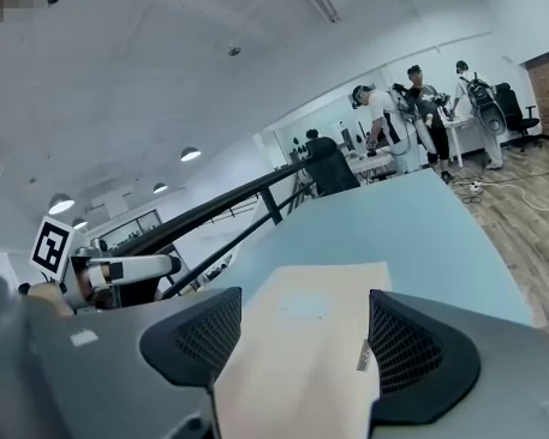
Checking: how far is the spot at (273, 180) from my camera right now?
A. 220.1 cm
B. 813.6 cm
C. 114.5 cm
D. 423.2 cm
C. 114.5 cm
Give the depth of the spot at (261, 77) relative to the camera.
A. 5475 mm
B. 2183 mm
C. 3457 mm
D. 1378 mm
C. 3457 mm
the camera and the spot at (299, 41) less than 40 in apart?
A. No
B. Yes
A. No
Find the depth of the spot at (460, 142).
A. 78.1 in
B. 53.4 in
A. 78.1 in
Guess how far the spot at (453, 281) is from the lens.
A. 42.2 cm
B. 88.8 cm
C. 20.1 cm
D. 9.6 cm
C. 20.1 cm
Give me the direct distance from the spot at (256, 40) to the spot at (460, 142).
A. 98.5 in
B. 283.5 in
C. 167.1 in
C. 167.1 in
